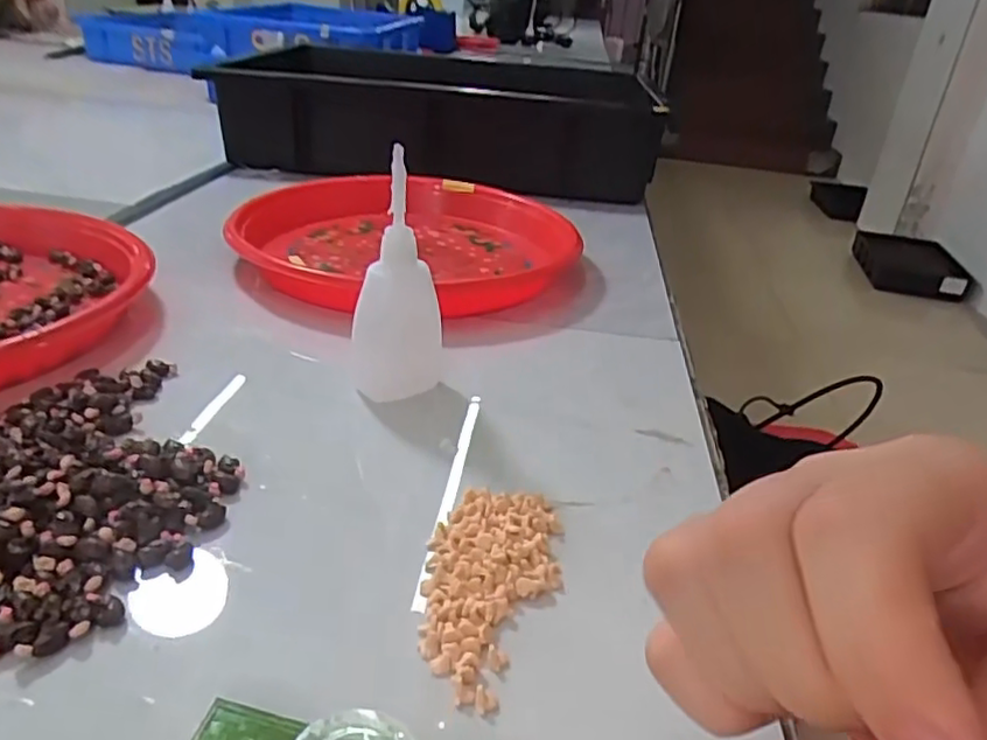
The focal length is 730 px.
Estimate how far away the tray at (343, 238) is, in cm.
52.3
